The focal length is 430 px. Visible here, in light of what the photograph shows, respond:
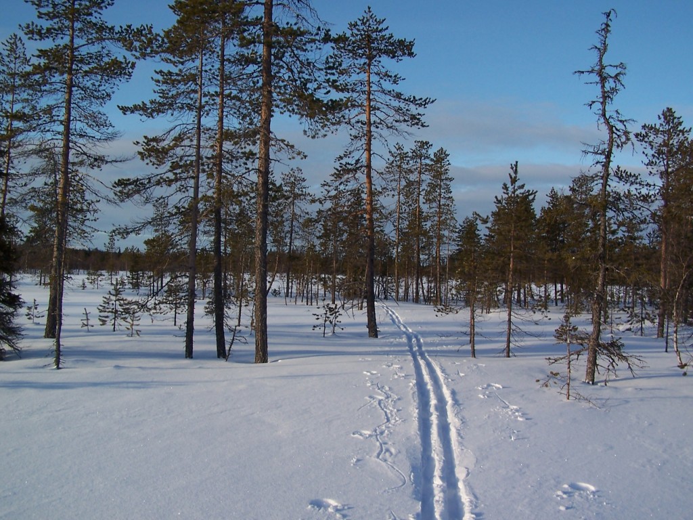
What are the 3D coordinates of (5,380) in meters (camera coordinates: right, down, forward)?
(-7.02, 2.48, 8.75)

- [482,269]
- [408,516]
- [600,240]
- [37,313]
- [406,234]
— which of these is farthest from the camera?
[406,234]

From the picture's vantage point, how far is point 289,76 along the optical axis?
1151cm

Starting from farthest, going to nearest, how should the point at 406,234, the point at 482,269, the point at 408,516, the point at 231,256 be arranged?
the point at 406,234 → the point at 231,256 → the point at 482,269 → the point at 408,516

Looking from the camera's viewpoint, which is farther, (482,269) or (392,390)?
(482,269)

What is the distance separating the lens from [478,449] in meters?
6.04

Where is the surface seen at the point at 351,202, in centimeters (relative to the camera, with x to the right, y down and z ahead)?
(22, -249, 1834)

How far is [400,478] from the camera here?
16.3ft

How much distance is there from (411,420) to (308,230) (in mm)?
34166

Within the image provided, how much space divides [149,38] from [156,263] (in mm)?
7224

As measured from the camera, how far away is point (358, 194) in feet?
60.5

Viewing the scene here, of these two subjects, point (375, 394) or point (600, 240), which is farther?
point (600, 240)

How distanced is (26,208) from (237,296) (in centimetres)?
1123

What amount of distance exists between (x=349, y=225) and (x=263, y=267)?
8322 mm

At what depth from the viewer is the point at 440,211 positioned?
1582 inches

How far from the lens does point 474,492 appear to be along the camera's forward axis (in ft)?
15.7

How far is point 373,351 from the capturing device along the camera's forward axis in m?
14.6

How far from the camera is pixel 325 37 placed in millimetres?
11086

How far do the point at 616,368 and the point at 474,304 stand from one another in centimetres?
488

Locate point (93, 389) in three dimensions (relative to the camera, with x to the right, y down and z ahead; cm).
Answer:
(-496, 254, 833)

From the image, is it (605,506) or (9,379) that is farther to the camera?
(9,379)

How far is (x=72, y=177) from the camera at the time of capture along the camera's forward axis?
49.1ft

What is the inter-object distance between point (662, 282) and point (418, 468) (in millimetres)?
19991
